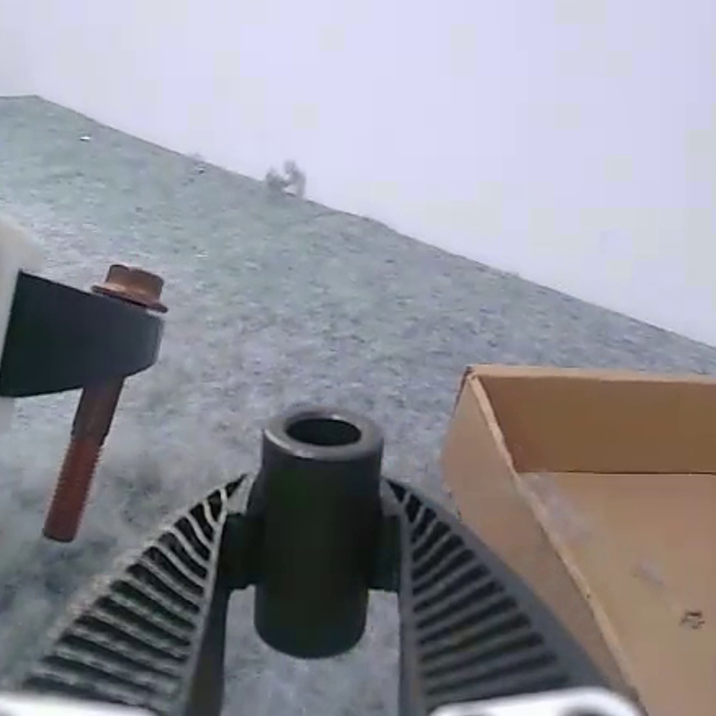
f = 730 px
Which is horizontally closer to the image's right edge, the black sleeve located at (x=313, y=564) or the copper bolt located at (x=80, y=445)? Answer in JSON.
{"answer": "the black sleeve"}
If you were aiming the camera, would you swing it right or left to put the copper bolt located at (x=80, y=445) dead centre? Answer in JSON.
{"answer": "left"}
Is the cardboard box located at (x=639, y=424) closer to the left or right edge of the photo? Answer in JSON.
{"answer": "right"}
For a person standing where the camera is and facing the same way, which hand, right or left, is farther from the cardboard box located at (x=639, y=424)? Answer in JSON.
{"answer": "left"}
